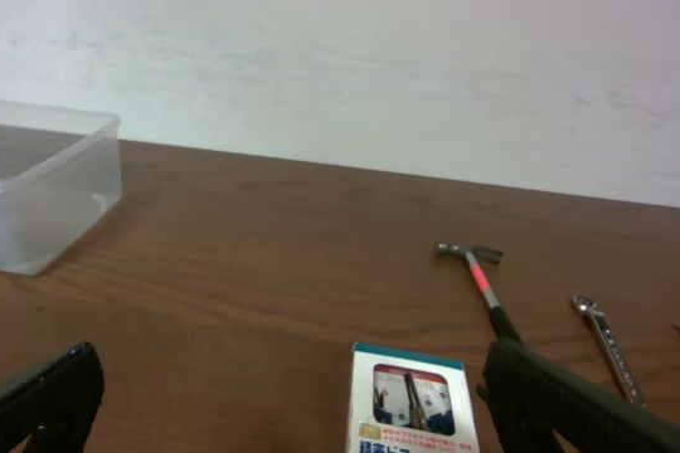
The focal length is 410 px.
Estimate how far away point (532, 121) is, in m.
0.536
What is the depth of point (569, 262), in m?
0.436
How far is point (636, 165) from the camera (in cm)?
54.6
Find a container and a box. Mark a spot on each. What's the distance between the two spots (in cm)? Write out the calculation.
Container: pixel (4, 167), depth: about 50.3 cm
Box: pixel (409, 391), depth: about 26.4 cm
Gap in the image plane: about 46.5 cm
Depth gap = 50.3 - 26.4 = 23.9 cm
Distance = sqrt(gap in the image plane^2 + depth gap^2) = sqrt(46.5^2 + 23.9^2) = 52.3 cm
